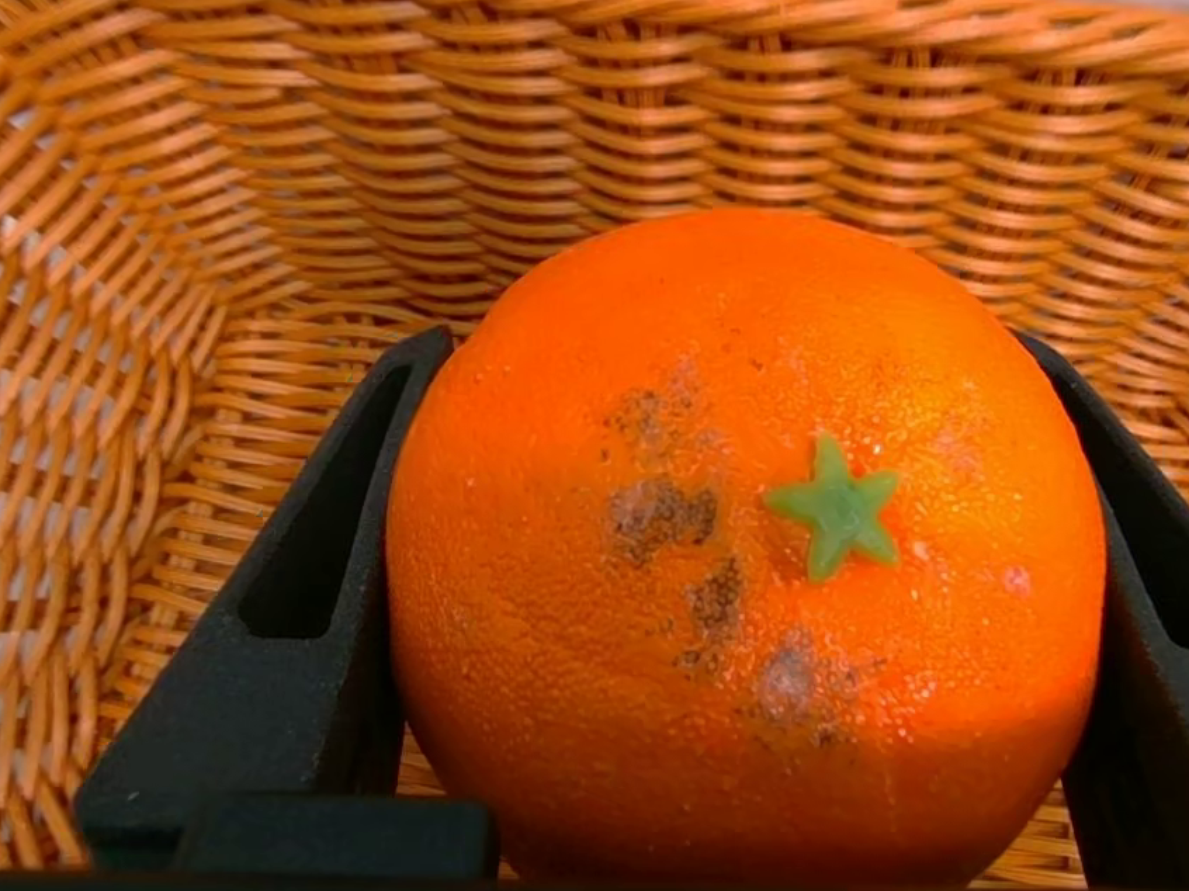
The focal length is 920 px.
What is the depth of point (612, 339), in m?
0.076
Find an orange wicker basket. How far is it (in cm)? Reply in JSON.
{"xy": [182, 142], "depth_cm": 17.8}
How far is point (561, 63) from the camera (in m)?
0.158
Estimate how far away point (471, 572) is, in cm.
7.4
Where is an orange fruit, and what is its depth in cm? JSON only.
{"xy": [744, 531], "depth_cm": 6.8}
